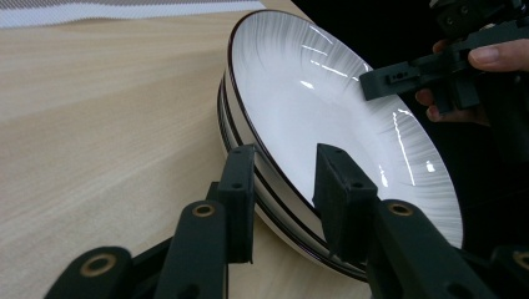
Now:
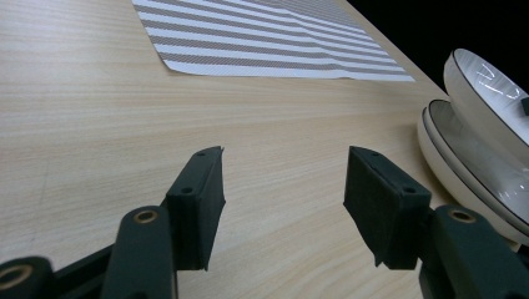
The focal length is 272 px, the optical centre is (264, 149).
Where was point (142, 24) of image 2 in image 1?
out of view
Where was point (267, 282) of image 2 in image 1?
out of view
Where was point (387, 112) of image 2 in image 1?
[189, 73]
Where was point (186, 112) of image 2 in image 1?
out of view
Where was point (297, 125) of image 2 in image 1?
out of view
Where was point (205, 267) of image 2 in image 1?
on the gripper
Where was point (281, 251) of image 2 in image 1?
out of view
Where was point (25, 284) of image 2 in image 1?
on the gripper
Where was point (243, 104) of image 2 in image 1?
out of view
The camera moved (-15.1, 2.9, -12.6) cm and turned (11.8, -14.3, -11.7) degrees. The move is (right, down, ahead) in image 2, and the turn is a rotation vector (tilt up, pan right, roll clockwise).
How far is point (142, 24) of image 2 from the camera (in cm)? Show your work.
Match in image 1: out of view, so can't triangulate
Depth by eye ≈ 22.6 cm
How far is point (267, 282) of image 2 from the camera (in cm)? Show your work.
Match in image 1: out of view, so can't triangulate
Depth by eye ≈ 14.1 cm
